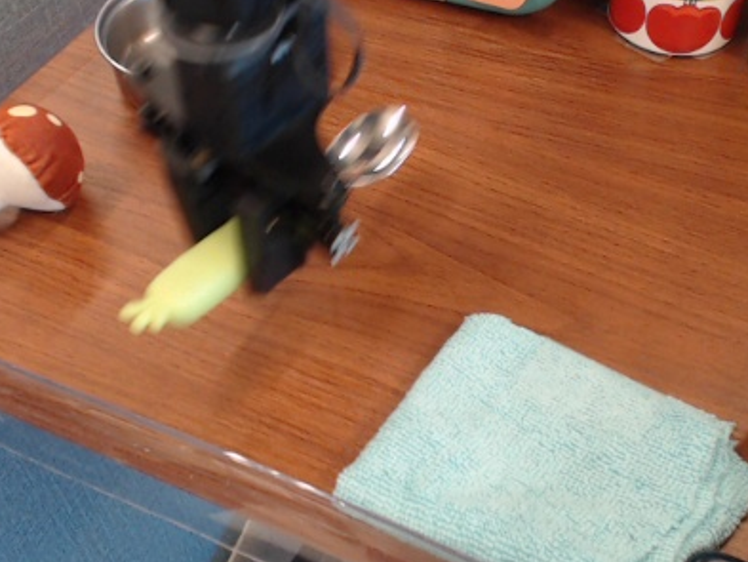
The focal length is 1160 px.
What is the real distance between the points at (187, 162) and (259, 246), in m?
0.039
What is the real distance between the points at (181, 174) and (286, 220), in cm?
4.6
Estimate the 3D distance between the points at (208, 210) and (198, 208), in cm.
0.5
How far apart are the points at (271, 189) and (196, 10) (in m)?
0.068
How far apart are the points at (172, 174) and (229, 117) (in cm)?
5.5
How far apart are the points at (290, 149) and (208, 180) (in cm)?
4.9
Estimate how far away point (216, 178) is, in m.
0.421
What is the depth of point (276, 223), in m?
0.391
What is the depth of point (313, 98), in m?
0.396
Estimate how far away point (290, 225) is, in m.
0.398
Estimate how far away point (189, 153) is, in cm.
40.9
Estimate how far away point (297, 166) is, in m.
0.377
